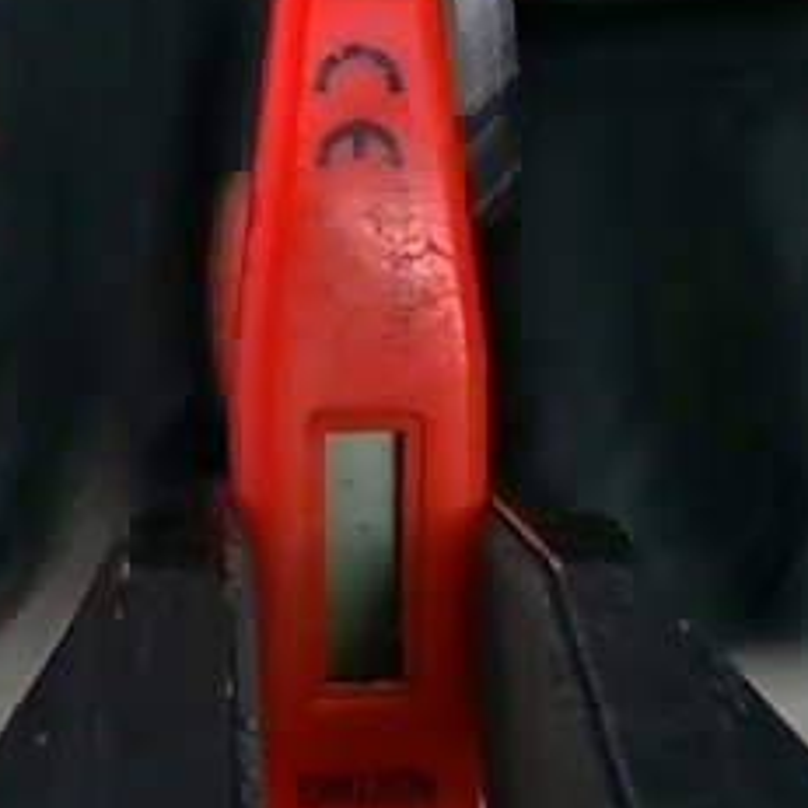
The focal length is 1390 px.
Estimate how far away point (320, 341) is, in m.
0.09
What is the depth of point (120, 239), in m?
0.16
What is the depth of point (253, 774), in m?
0.06
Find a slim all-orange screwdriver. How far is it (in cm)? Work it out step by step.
Location: (348, 414)
Opposite edges: (229, 404), (488, 396)
Span in the image = sqrt((488 - 229)^2 + (404 - 396)^2) = 259 px
Real span: about 1.7 cm
Depth = focal length * real span / span in the image = 1390 * 1.7 / 259 = 9.1 cm
